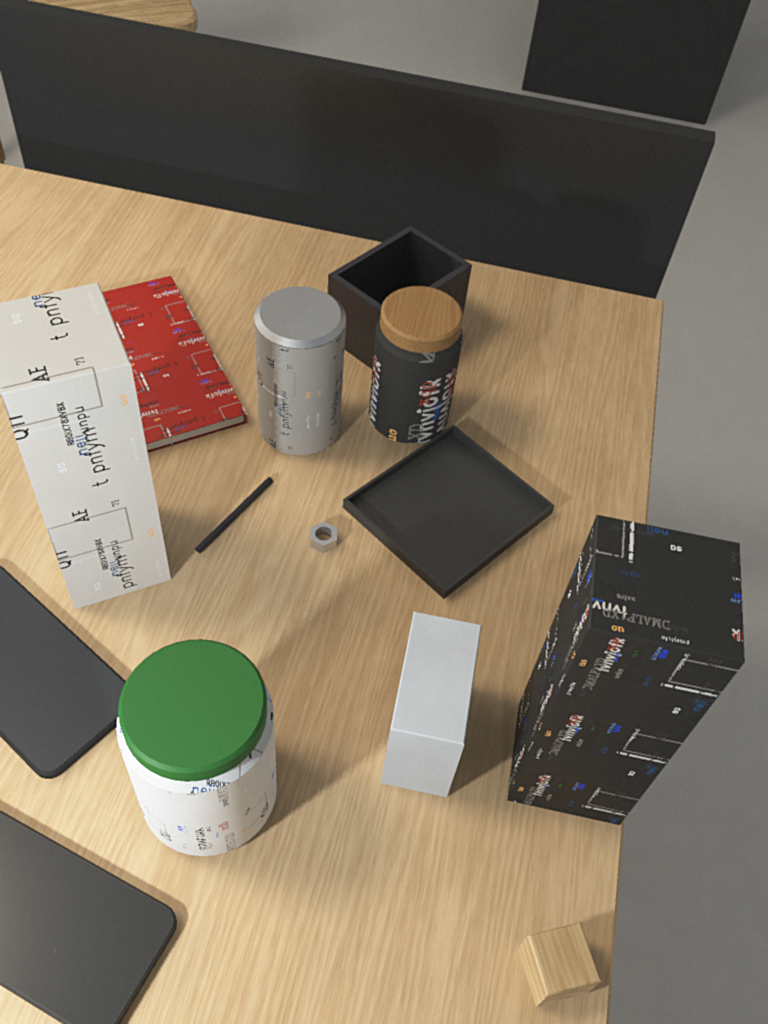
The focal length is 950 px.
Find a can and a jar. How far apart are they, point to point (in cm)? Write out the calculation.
Can: at (299, 369), depth ≈ 68.0 cm
Jar: at (415, 364), depth ≈ 70.0 cm
Gap across the image ≈ 8.4 cm
Depth gap = 70.0 - 68.0 = 2.0 cm
Straight-line distance = √(gap across the image² + depth gap²) = √(8.4² + 2.0²) = 8.6 cm
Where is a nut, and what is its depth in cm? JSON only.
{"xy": [323, 530], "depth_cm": 71.0}
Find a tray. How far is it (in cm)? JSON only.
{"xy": [448, 509], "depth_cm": 73.3}
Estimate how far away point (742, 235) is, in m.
2.227
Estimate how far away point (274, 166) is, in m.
1.024
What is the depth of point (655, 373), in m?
0.849
